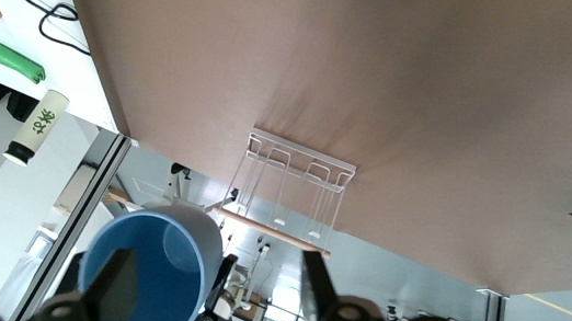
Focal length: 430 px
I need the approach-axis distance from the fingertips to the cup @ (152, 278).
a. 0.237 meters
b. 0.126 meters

b

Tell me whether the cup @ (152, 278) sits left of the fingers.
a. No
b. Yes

b

